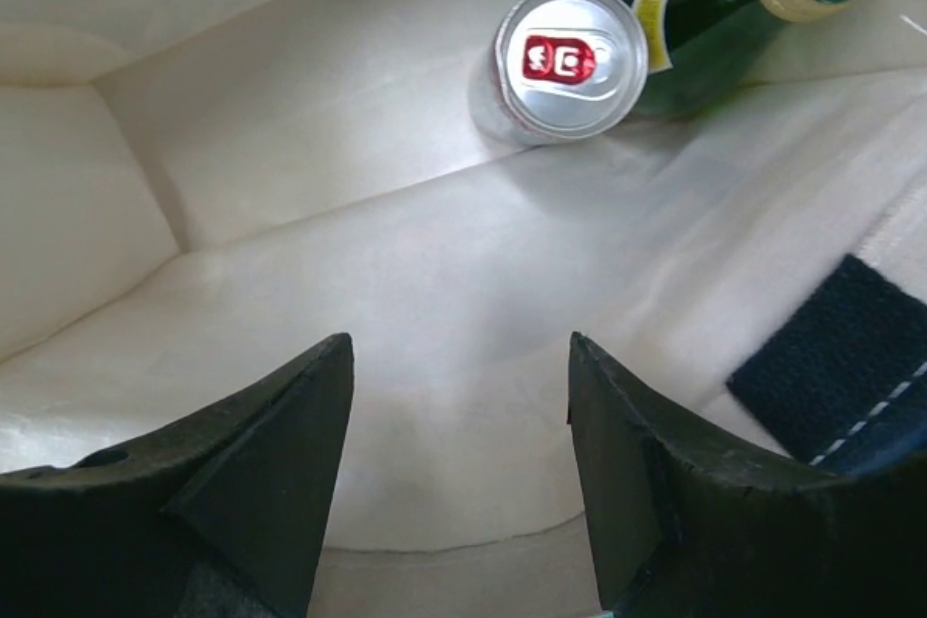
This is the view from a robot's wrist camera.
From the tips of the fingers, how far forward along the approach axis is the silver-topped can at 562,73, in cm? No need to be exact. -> 10 cm
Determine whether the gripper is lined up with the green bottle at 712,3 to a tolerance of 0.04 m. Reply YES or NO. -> NO
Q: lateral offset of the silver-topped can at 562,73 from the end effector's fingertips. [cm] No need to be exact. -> 3 cm to the right
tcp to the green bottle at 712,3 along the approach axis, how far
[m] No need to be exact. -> 0.11 m
